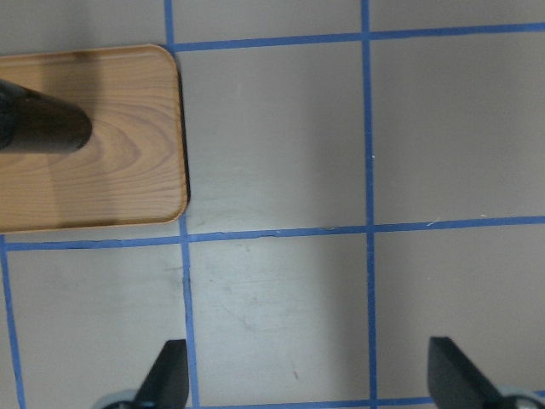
Operator: Give me the range from the camera to point 370,337. [centimeters] Digits only.
Robot: 52.5
Operator: For this image, determine the depth of point 473,273. [centimeters] Digits only.
Robot: 51.4
Operator: Can you tell how far point 521,18 is from the camera? [centimeters] Digits only.
Robot: 47.9
Operator: From where this photo was taken, how far away is point 217,123? [centimeters] Digits only.
Robot: 49.8
Operator: I want to know how far point 192,102 is from the camera. [centimeters] Digits only.
Robot: 49.6
